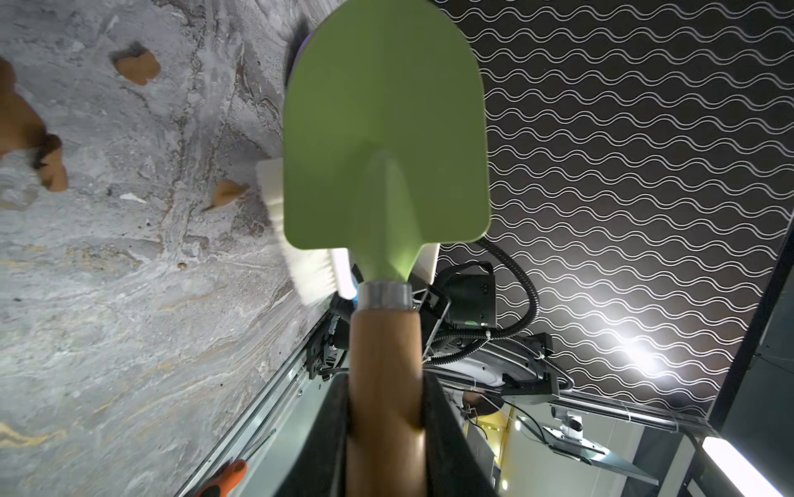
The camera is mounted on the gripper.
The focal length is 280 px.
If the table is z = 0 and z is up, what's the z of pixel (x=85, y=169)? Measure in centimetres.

~0.0cm.

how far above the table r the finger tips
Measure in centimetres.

~18.8cm.

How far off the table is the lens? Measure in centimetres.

~19.8cm.

